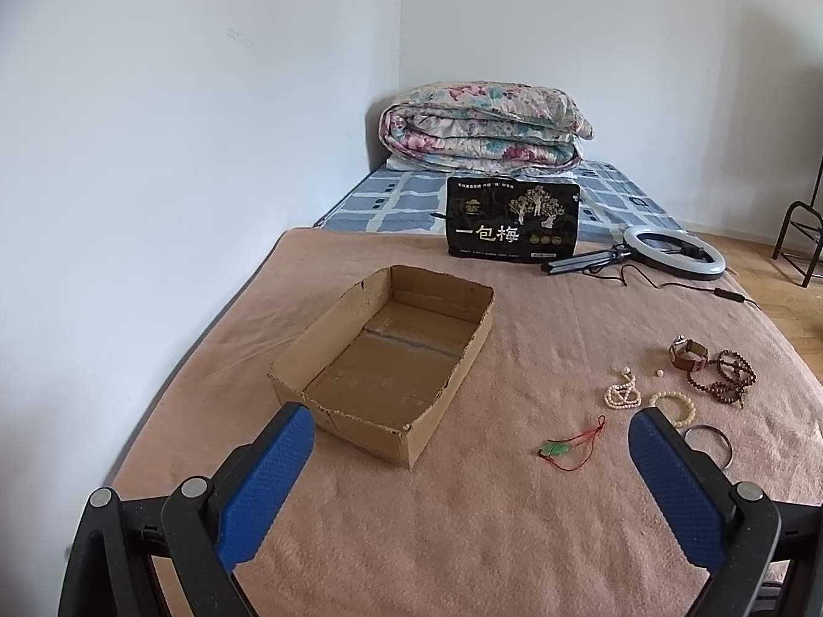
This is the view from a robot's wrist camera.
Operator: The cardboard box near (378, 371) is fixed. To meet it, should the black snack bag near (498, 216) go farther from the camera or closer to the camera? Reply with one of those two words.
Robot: closer
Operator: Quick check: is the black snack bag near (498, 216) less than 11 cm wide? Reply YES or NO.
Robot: NO
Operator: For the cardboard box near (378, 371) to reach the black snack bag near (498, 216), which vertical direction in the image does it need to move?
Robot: up
